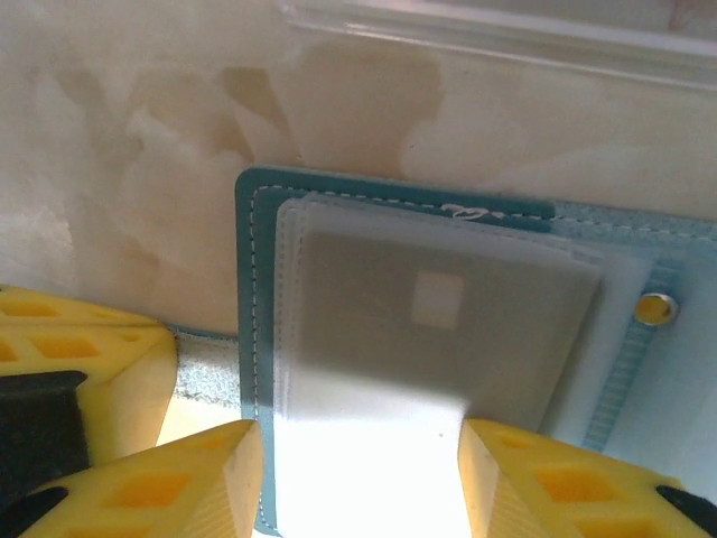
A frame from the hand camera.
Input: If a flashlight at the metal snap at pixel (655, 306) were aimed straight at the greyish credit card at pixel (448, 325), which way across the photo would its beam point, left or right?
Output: Left
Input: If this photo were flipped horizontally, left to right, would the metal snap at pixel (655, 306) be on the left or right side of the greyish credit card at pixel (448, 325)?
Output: Left
